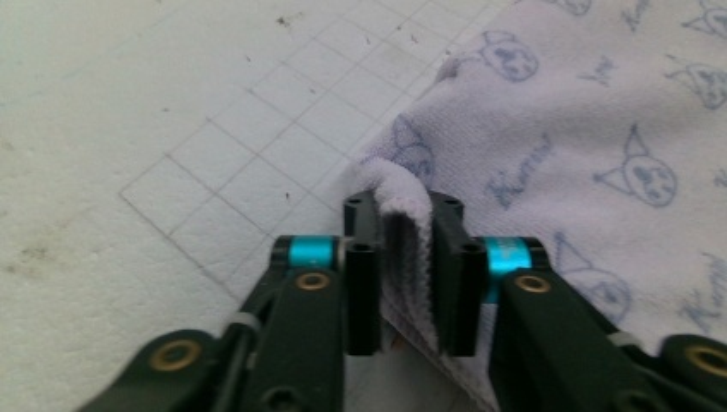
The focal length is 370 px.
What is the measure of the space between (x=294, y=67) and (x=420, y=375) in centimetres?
12.2

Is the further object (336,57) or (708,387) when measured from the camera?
(336,57)

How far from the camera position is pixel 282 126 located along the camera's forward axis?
0.14 meters

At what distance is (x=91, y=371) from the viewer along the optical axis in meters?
0.09

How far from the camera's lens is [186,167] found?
12.5 centimetres

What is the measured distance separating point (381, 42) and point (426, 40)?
0.068 ft

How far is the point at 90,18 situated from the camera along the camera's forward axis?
156mm

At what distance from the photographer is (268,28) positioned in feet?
0.53

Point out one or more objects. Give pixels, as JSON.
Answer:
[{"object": "towel", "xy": [583, 129]}]

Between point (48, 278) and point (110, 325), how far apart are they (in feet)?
0.08

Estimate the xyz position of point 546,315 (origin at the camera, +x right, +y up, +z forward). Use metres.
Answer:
(0.030, -0.018, 0.061)

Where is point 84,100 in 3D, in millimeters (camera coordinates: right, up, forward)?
(-102, 38, 135)

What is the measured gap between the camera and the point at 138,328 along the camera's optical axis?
9.9cm

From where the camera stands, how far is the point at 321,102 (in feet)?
0.47

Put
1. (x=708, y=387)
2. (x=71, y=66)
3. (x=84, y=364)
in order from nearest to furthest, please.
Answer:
(x=708, y=387) → (x=84, y=364) → (x=71, y=66)

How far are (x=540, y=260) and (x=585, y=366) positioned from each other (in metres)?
0.03

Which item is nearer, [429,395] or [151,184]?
[429,395]

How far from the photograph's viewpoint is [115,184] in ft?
0.39
